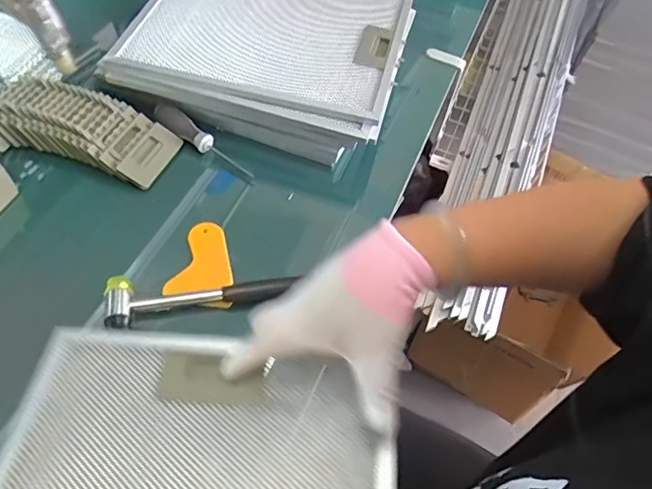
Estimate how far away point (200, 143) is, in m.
0.654
